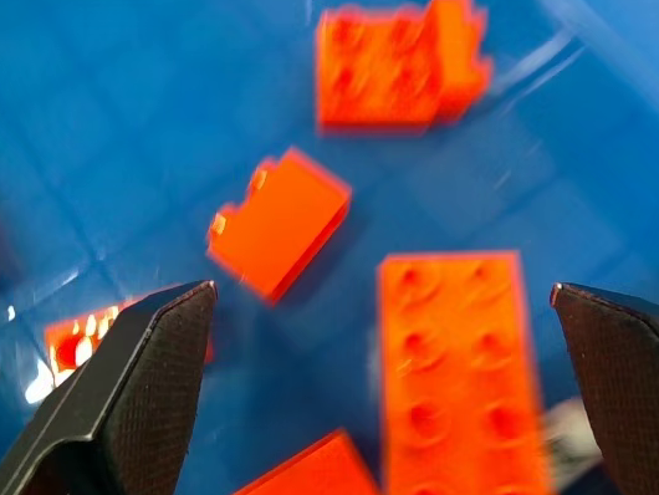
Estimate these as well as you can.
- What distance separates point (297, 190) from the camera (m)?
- 0.120 metres
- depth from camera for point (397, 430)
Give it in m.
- 0.097 metres
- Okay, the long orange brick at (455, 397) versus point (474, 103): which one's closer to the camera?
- the long orange brick at (455, 397)
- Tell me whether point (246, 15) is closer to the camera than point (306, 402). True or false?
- false
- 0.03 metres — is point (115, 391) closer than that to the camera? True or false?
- false
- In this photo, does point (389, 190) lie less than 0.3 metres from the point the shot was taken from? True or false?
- true
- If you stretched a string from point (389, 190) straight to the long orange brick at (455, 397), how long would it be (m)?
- 0.058 metres
